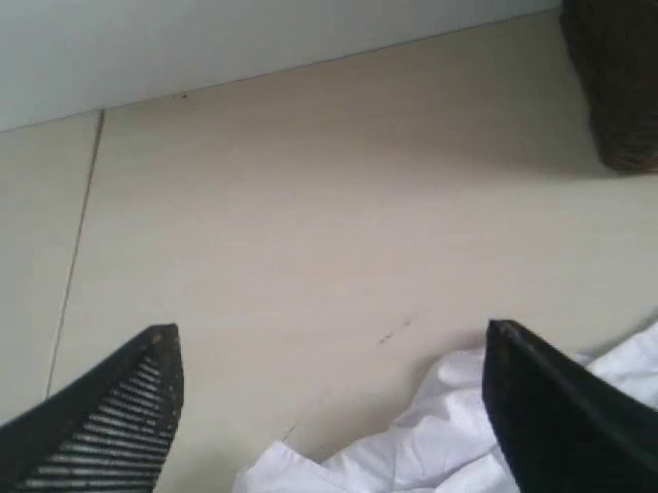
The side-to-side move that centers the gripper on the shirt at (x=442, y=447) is three inches to the right.
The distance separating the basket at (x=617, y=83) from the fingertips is seventeen inches.
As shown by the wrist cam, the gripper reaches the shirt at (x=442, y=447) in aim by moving down.
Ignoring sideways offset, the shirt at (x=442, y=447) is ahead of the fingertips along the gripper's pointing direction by eight inches.
